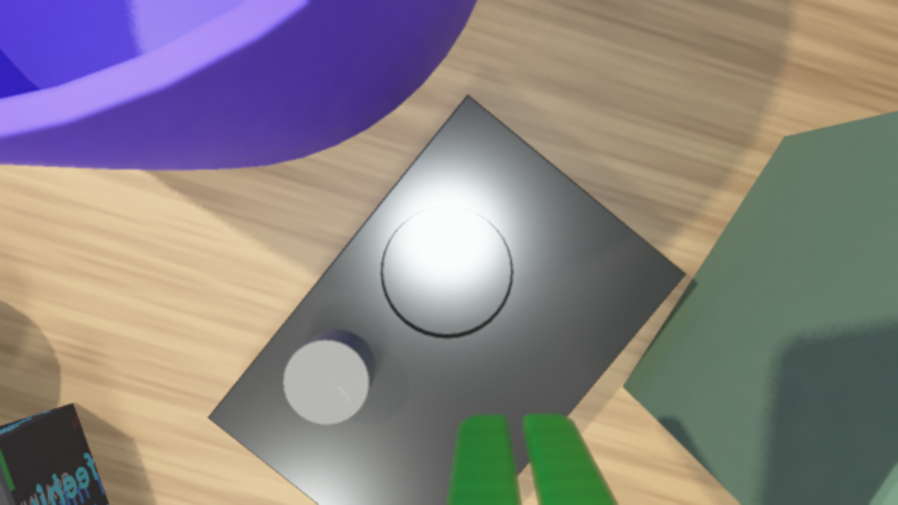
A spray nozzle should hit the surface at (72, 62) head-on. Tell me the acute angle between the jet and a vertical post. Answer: Approx. 0°.
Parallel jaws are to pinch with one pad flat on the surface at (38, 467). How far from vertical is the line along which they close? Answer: Approx. 90°.
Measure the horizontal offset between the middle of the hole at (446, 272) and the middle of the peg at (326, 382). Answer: Approx. 4 cm.
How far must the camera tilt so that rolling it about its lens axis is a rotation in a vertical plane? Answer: Approx. 87°.
